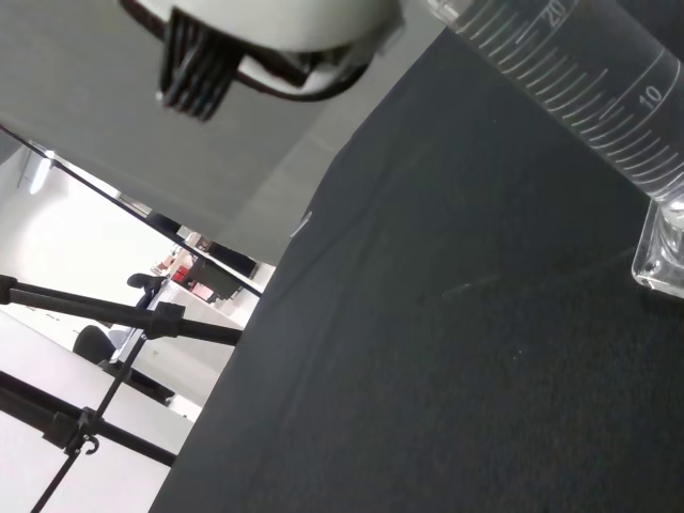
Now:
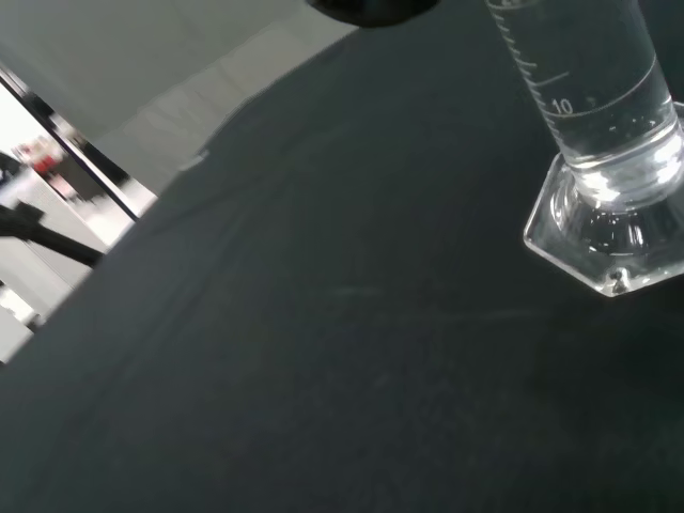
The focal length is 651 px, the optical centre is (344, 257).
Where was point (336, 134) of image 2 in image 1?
[422, 150]
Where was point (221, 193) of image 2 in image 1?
[332, 240]
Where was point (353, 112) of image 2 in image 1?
[433, 125]
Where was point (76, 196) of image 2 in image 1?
[216, 296]
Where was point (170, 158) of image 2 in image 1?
[285, 235]
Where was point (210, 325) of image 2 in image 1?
[348, 355]
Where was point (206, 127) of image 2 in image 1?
[310, 197]
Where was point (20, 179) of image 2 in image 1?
[163, 291]
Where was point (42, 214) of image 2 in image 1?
[183, 309]
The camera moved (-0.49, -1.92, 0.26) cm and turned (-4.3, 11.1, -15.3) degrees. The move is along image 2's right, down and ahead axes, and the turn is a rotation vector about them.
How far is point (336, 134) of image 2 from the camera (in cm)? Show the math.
Match in image 1: (422, 150)
Lens distortion: small
Without the rotation = (422, 150) rotated by (4.3, -11.1, 15.3) degrees = (329, 109)
Disparity in y = 109 − 134 = -25 px
Pixels from centre = 109 − 257 = -148 px
Depth = (focal length × move down − pixels from centre × move ahead) / disparity = (651 × (-1.92) − (-148) × 0.26) / (-25) = (-1249.92 − (-38.48)) / (-25) = -1211.44 / (-25) = 48.5 cm
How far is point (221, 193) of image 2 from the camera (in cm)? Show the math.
Match in image 1: (332, 240)
Lens distortion: small
Without the rotation = (332, 240) rotated by (4.3, -11.1, 15.3) degrees = (217, 171)
Disparity in y = 171 − 193 = -22 px
Pixels from centre = 171 − 257 = -86 px
Depth = (focal length × move down − pixels from centre × move ahead) / disparity = (651 × (-1.92) − (-86) × 0.26) / (-22) = (-1249.92 − (-22.36)) / (-22) = -1227.56 / (-22) = 55.8 cm
